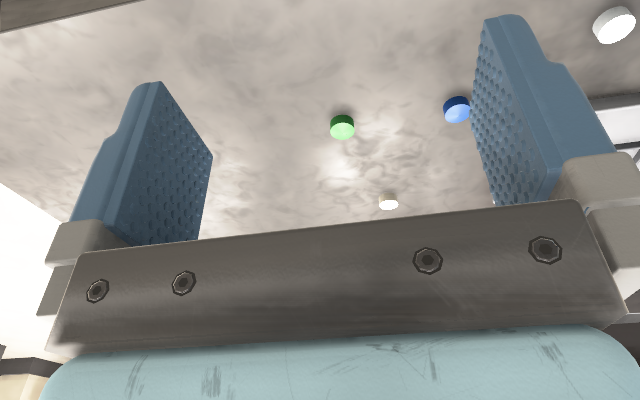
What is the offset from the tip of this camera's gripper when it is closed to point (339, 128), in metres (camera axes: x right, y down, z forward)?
(0.019, -0.043, 0.282)

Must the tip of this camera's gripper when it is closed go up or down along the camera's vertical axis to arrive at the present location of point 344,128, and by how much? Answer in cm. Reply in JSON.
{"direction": "up", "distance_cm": 4.3}

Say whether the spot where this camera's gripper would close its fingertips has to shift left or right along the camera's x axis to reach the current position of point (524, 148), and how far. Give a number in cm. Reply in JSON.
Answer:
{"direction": "right", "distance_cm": 4.4}

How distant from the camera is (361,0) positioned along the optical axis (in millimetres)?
307

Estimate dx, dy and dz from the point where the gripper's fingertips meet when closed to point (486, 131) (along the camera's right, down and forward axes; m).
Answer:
(0.047, 0.013, -0.015)

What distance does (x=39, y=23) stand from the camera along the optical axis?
1.056ft

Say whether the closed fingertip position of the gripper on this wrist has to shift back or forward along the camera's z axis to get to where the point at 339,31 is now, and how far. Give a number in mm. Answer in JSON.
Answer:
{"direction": "forward", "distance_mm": 203}

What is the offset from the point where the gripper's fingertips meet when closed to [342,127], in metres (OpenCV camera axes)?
(0.023, -0.044, 0.281)

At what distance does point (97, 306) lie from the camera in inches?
2.80

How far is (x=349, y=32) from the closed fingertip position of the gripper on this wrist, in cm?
23.3

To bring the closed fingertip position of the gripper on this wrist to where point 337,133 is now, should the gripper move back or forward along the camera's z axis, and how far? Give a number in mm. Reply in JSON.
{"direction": "forward", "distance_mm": 288}

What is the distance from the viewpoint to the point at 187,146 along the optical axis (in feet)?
0.429

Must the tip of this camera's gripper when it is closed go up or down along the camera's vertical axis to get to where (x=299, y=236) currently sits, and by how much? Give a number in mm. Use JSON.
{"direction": "down", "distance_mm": 40}

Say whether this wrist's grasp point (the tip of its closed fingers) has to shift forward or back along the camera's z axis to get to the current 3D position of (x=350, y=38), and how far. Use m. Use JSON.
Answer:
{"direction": "forward", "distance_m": 0.208}

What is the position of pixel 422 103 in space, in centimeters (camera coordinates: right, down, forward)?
(10.6, -10.0, 39.9)

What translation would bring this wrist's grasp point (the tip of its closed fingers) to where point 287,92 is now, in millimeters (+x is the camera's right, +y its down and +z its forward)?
(-34, -74, 258)

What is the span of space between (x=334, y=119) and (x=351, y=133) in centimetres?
2.4

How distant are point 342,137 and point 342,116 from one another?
0.94 inches

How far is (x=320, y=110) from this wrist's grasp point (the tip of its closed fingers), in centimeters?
28.5

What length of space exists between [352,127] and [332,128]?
0.070 feet
